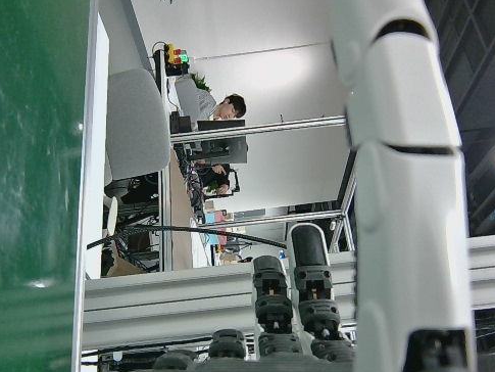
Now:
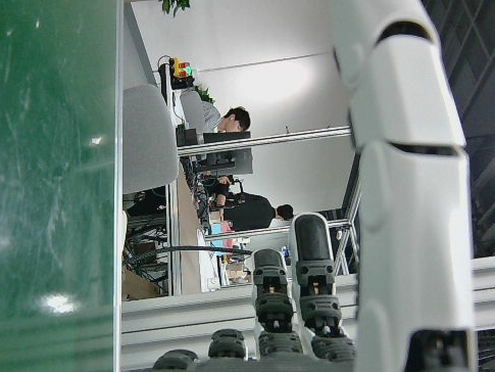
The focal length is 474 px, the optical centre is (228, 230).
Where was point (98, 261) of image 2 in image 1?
[61, 233]
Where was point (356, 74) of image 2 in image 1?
on the gripper
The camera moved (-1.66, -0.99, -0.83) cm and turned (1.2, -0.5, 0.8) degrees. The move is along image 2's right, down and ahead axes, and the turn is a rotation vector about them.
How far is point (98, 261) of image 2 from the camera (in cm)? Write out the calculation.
In image 1: (61, 233)
Lens distortion: small
Corrected for the turn = (61, 233) rotated by (-1.2, 0.5, -0.8) degrees = (66, 245)
Parallax in x = 66 - 98 = -32 px
Pixels from centre = 66 - 228 = -162 px
Depth = (focal length × move right - pixels from centre × move ahead) / parallax = (474 × (-1.66) - (-162) × (-0.83)) / (-32) = (-786.84 - 134.46) / (-32) = -921.3 / (-32) = 28.8 cm
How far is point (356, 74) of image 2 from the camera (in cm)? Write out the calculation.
In image 1: it moves with the camera, so can't triangulate
Estimated depth ≈ 8.1 cm
